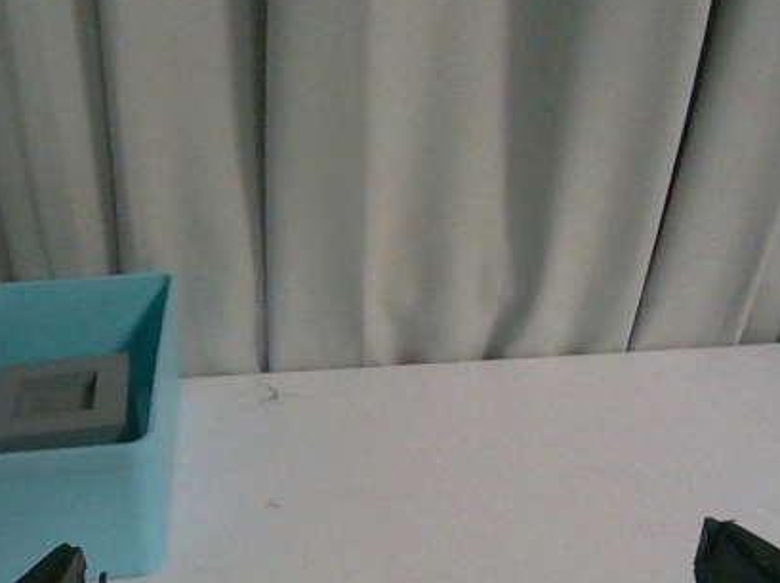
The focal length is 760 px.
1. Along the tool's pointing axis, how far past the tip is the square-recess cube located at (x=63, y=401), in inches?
13.1in.
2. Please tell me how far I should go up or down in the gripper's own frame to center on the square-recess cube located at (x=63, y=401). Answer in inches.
Down: 7.2in.
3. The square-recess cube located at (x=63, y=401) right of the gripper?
No.
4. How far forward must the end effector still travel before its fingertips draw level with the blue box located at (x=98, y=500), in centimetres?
25.2cm.
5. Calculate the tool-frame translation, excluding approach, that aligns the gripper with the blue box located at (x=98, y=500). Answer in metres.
Left: 0.120m, then down: 0.196m.
